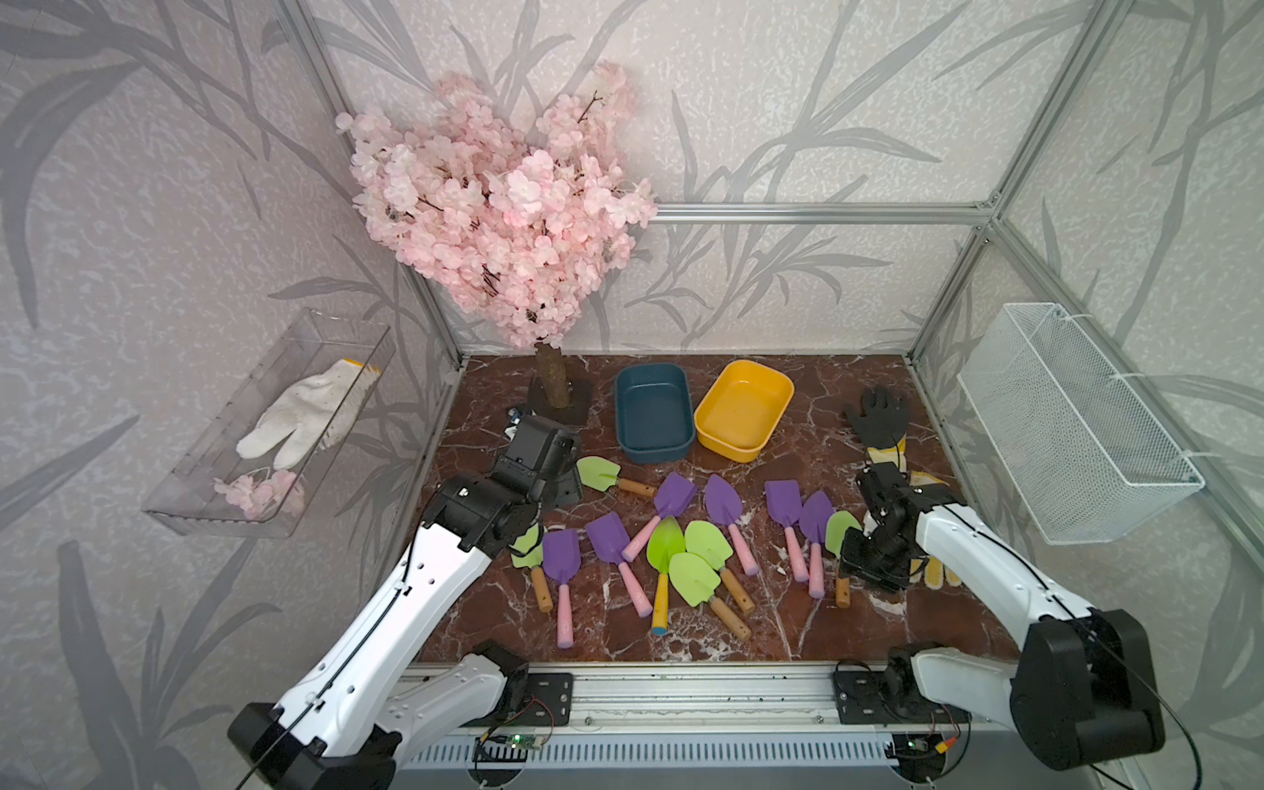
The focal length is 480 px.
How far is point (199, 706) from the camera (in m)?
0.598
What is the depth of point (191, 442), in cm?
58.0
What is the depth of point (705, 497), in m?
0.981
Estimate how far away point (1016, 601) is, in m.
0.463
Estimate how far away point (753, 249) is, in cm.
105.7
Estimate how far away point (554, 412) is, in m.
1.113
